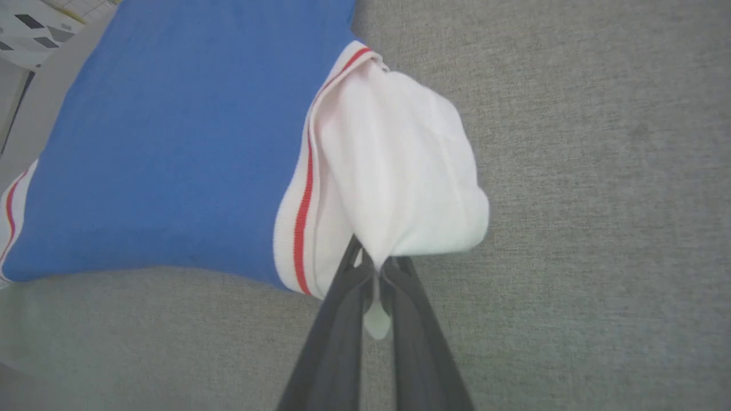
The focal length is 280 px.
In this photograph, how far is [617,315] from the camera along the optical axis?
0.327ft

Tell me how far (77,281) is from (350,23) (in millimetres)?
289

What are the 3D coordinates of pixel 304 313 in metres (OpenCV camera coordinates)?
(-0.031, 0.056, 0.142)

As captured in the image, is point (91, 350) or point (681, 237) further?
point (91, 350)

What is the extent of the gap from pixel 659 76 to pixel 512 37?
6.3 cm

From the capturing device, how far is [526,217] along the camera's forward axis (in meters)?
0.117

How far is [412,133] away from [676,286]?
0.109 m

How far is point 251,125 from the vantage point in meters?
0.179

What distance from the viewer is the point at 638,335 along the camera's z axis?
0.096 meters

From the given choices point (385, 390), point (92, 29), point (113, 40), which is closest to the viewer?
point (385, 390)

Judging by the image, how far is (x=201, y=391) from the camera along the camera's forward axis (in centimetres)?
15.6

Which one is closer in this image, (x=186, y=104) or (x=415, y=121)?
(x=415, y=121)

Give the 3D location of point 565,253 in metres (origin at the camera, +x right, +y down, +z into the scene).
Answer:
(0.078, 0.020, 0.109)

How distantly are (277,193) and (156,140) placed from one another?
12.9 cm

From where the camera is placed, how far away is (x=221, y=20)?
8.30 inches

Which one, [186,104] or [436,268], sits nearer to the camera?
[436,268]

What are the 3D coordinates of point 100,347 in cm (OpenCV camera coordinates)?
(-19.6, 10.6, 19.6)

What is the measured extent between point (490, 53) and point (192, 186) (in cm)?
19.0

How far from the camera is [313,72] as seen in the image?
167 mm

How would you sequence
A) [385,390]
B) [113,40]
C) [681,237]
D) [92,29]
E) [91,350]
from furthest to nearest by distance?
[92,29]
[113,40]
[91,350]
[385,390]
[681,237]

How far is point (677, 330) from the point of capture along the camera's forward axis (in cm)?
9.3

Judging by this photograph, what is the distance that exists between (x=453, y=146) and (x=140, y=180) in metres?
0.219

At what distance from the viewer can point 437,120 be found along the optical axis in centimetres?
11.9
